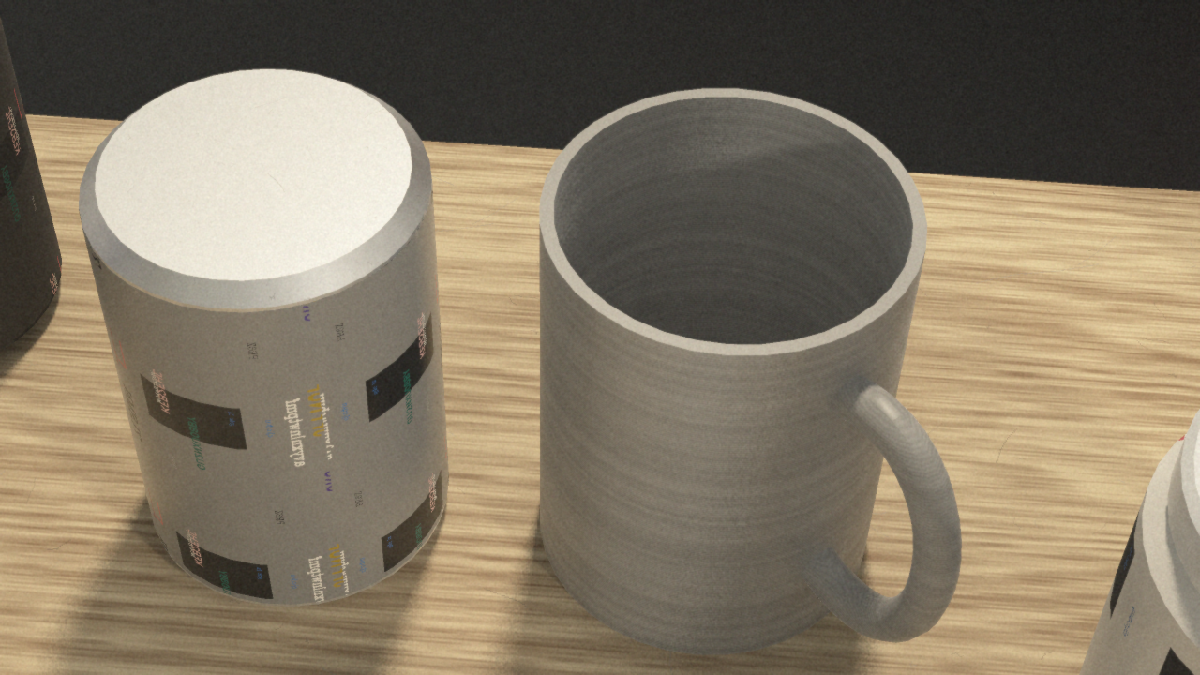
The distance from the camera to the point at <611, 297> is 0.469 metres.
The distance from the camera to the mug at <732, 439> is 0.399 metres.
The distance from the camera to the point at <652, 433> is 0.403 metres.
The distance from the camera to the can at <275, 330> is 0.390 metres.
